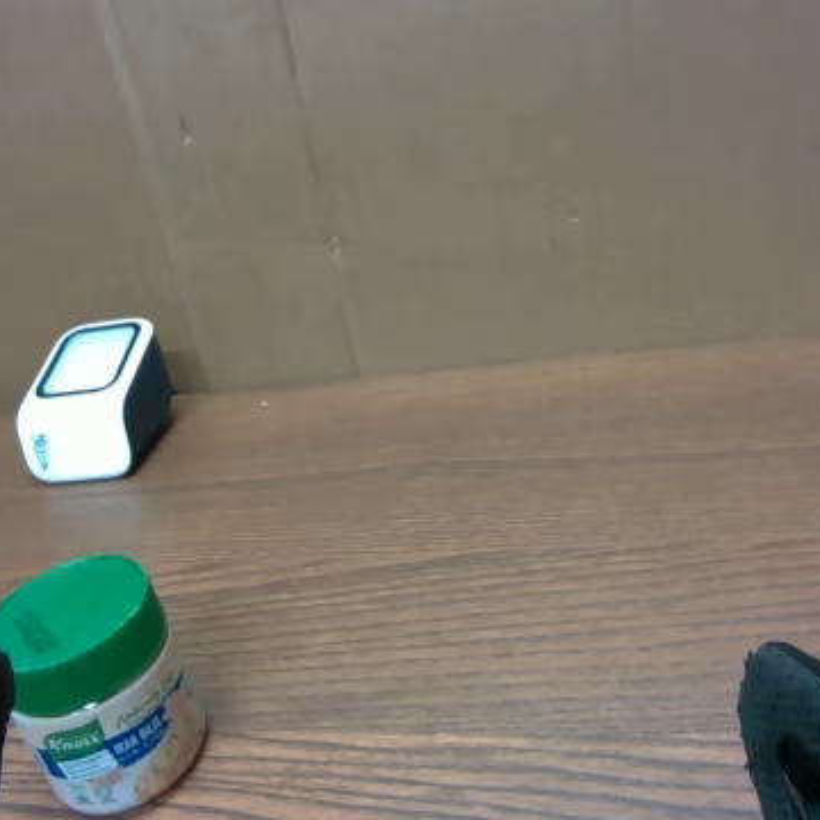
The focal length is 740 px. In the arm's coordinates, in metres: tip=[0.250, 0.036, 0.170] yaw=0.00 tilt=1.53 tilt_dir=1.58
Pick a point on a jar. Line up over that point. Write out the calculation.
Jar: pixel (110, 709)
Where the gripper would land: below the image
Error right in the image ≈ -0.129 m
Error up in the image ≈ 0.124 m
Image right, in the arm's axes = (cos(yaw), sin(yaw)) = (cos(0.00), sin(0.00)) = (1.000, 0.000)
Image up, in the arm's axes = (-sin(yaw), cos(yaw)) = (0.000, 1.000)
Move = error right × image right + error up × image up = -0.129 × (1.000, 0.000) + 0.124 × (0.000, 1.000) = (-0.129, 0.124) m
Goal = tip + move = (0.250, 0.036) + (-0.129, 0.124) = (0.121, 0.160) m
Length of the move = √((-0.129)² + 0.124²) = 0.179 m
Lined up before moving (within 0.02 m)? 0.179 ≥ 0.02, so no
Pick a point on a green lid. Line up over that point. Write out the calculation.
Green lid: pixel (80, 627)
Where the gripper would land: below the image
Error right in the image ≈ -0.138 m
Error up in the image ≈ 0.141 m
Image right, in the arm's axes = (cos(yaw), sin(yaw)) = (cos(0.00), sin(0.00)) = (1.000, 0.000)
Image up, in the arm's axes = (-sin(yaw), cos(yaw)) = (0.000, 1.000)
Move = error right × image right + error up × image up = -0.138 × (1.000, 0.000) + 0.141 × (0.000, 1.000) = (-0.138, 0.141) m
Goal = tip + move = (0.250, 0.036) + (-0.138, 0.141) = (0.112, 0.177) m
Length of the move = √((-0.138)² + 0.141²) = 0.197 m
Lined up before moving (within 0.02 m)? 0.197 ≥ 0.02, so no
